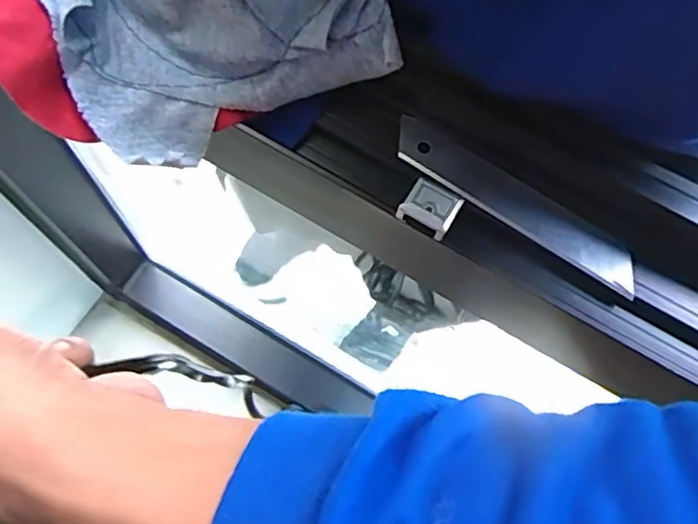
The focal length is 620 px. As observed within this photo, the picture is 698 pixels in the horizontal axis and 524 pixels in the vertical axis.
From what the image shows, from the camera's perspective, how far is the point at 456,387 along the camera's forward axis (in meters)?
1.174

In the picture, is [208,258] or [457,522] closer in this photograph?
[457,522]

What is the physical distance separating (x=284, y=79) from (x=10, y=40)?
0.097m

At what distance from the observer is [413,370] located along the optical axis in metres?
1.204

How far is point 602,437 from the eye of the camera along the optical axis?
143 millimetres

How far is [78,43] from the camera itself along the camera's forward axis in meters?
0.228

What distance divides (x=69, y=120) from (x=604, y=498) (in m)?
0.221

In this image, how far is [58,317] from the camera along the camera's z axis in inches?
37.96

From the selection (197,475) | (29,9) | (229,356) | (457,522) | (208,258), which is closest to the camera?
(457,522)

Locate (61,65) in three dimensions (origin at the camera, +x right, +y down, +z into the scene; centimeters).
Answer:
(-10.7, -7.3, 23.2)

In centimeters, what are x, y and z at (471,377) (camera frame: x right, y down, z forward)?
(23.1, 21.8, 117.2)

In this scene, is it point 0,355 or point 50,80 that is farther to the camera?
point 50,80

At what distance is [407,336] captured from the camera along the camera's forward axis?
3.993 ft

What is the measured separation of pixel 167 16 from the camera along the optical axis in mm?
234

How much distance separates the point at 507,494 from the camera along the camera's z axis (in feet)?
0.433

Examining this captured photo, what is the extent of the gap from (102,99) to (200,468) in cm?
15.1

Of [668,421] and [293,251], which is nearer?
[668,421]

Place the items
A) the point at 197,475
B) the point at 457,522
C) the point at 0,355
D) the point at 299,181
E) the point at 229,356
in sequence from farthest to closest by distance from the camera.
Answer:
the point at 229,356 → the point at 299,181 → the point at 0,355 → the point at 197,475 → the point at 457,522

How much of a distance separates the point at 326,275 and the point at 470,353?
32.9 cm

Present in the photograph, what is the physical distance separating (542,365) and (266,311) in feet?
1.760

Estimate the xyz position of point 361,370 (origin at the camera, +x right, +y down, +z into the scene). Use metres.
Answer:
(0.025, 0.212, 1.223)

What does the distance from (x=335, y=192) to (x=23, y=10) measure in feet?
0.494

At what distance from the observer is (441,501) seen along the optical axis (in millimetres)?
135
